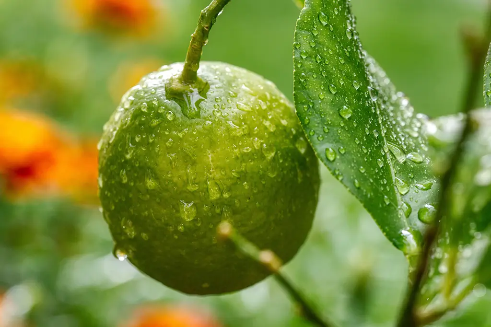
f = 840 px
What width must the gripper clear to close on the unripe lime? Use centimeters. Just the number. 4.2
